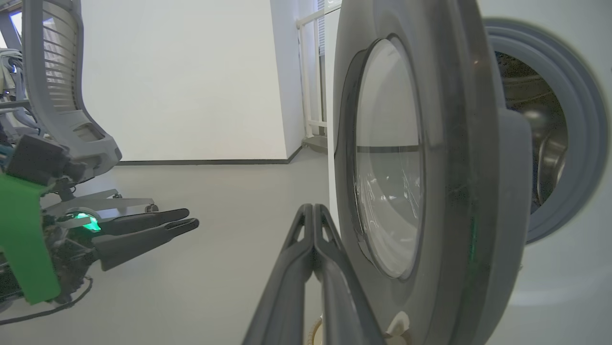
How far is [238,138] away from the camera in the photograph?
5.667ft

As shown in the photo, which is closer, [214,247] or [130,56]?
[214,247]

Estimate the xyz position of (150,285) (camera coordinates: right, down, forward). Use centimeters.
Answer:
(-47.4, 34.9, 70.8)

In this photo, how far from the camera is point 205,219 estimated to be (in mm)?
1061

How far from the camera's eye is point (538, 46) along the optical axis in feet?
0.737

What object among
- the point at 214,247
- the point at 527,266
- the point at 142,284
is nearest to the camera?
the point at 527,266

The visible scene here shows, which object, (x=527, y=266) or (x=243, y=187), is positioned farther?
(x=243, y=187)

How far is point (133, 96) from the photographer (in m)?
1.674

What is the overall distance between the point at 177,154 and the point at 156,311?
1430mm

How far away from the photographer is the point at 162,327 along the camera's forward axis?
1.881 feet

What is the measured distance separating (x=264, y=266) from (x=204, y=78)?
4.377ft

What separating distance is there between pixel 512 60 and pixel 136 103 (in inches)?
82.44

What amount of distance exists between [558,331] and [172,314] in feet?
2.502

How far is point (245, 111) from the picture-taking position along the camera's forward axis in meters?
1.613

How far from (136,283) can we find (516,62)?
1012 mm

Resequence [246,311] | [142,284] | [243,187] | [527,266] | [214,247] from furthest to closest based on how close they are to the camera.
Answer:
1. [243,187]
2. [214,247]
3. [142,284]
4. [246,311]
5. [527,266]

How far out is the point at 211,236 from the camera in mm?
921

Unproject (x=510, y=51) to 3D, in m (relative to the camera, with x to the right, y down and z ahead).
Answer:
(0.222, -0.130, 0.242)

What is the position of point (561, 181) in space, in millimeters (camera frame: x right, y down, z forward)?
(284, 10, 246)

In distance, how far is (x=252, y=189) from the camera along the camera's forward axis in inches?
52.27

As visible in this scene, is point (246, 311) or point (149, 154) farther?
point (149, 154)

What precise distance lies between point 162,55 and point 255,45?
0.665 metres

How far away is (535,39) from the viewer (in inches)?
8.88
